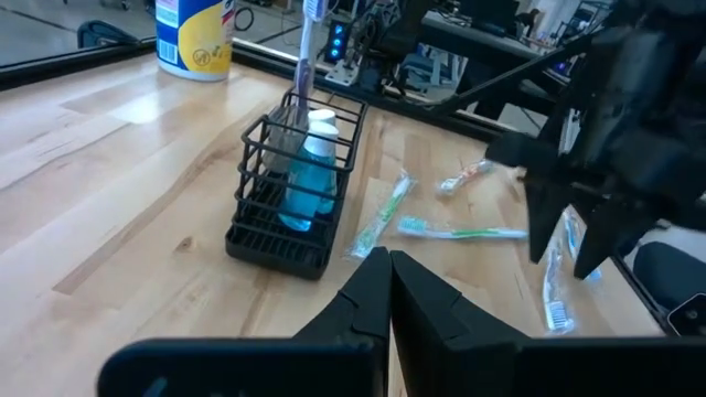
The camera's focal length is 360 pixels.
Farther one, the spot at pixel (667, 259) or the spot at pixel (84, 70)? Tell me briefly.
The spot at pixel (667, 259), I'd say.
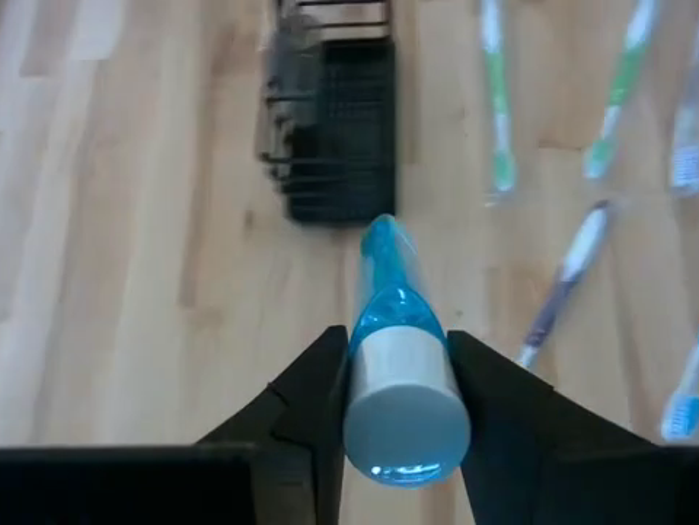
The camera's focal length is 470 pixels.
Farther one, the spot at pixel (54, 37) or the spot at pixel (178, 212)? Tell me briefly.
The spot at pixel (54, 37), I'd say.
